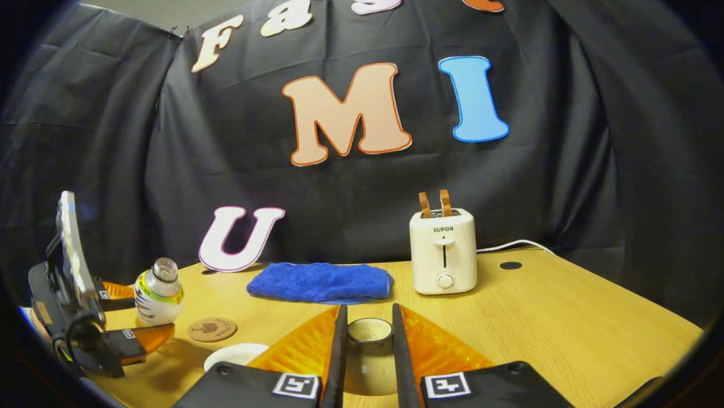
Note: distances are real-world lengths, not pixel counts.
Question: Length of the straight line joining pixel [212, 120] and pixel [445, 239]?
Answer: 101.5 cm

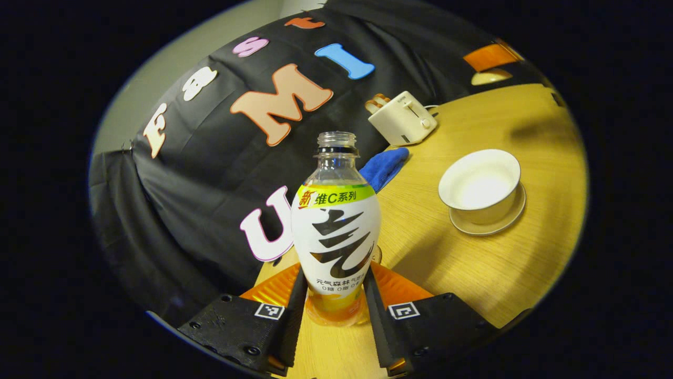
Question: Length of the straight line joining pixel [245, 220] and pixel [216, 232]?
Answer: 17.3 cm

